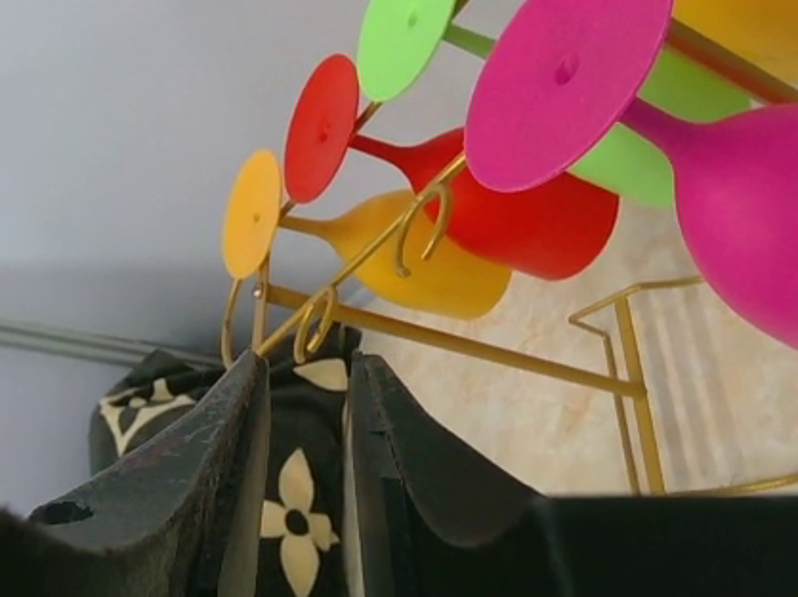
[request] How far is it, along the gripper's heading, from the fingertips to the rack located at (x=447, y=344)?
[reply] Approximately 17 cm.
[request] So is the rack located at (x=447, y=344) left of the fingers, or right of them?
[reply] Right.
